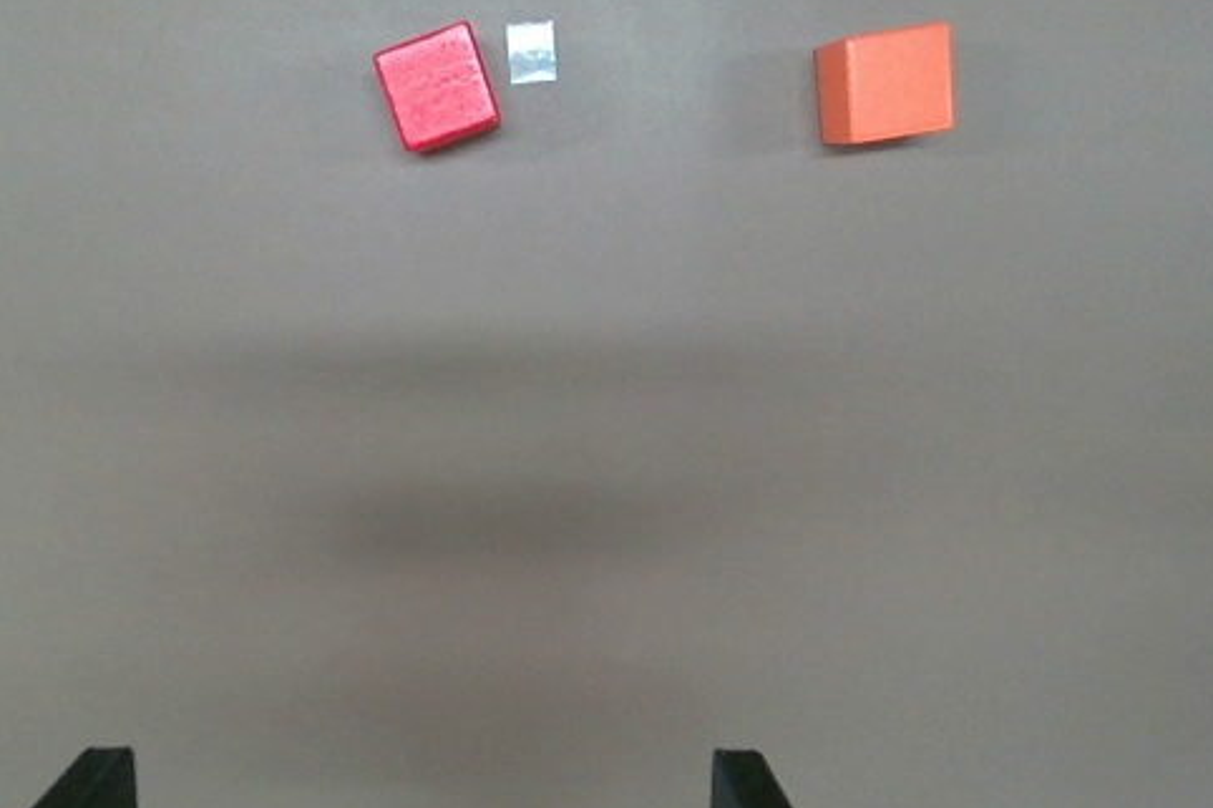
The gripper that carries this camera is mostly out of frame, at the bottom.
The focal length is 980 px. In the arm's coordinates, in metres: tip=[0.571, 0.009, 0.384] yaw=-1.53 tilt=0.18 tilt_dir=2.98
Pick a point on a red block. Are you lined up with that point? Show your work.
Red block: pixel (434, 76)
Going straight down, the gripper lands at: (494, 331)
Offset right in the picture ≈ -0.026 m
Offset up in the picture ≈ 0.132 m
Picture right, in the arm's axes = (cos(yaw), sin(yaw)) = (cos(-1.53), sin(-1.53)) = (0.041, -0.999)
Picture up, in the arm's axes = (-sin(yaw), cos(yaw)) = (0.999, 0.041)
Move = offset right × picture right + offset up × picture up = -0.026 × (0.041, -0.999) + 0.132 × (0.999, 0.041) = (0.131, 0.031) m
Goal = tip + move = (0.571, 0.009) + (0.131, 0.031) = (0.702, 0.040) m
Length of the move = √(0.131² + 0.031²) = 0.135 m
Lined up (within 0.02 m)? 0.135 ≥ 0.02, so no
